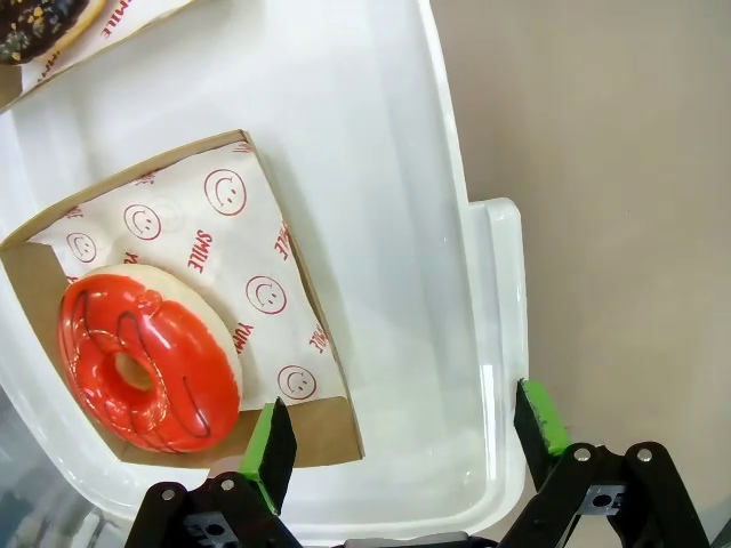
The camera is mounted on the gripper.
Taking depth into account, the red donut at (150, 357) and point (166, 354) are 0.008 metres apart.
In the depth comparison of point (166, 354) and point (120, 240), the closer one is point (166, 354).
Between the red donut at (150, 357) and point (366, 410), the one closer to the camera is the red donut at (150, 357).
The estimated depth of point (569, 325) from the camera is 0.166 metres.
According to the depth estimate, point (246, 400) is 0.188 metres from the camera.
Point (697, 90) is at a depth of 0.117 metres.
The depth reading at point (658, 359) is 0.170 metres.
